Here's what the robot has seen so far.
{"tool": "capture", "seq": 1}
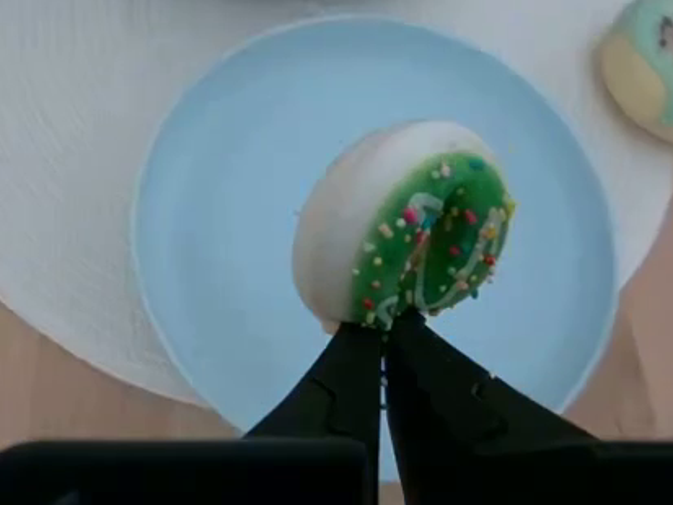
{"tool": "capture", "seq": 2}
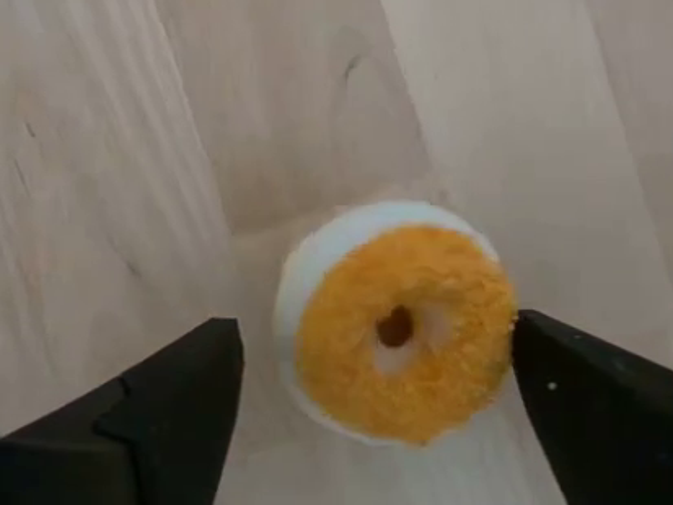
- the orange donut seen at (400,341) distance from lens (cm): 10.1
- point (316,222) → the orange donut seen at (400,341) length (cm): 3.2
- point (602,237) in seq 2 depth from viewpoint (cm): 12.0
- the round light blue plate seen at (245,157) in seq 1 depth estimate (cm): 21.6
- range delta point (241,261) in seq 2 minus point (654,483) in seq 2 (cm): 4.7
